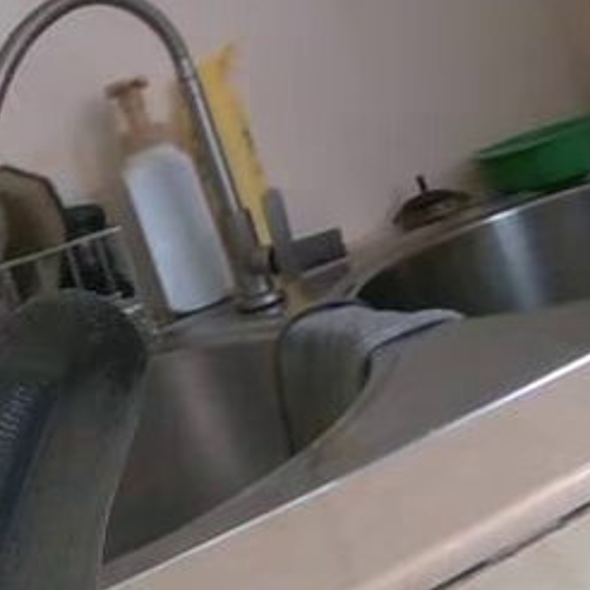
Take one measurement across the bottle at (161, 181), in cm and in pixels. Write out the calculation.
Physical size ≈ 18.6 cm
Edges: (126, 80), (204, 305)
Size in pixels = √((204 - 126)² + (305 - 80)²) = 238 px
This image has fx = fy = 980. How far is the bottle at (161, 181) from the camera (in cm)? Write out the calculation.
Depth = focal length × physical size / size in pixels = 980 × 18.6 / 238 = 76.6 cm
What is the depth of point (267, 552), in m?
0.291
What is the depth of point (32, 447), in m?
0.071
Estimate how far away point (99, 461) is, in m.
0.091
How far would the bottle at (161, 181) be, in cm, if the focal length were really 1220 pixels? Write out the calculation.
Depth = focal length × physical size / size in pixels = 1220 × 18.6 / 238 = 95.3 cm
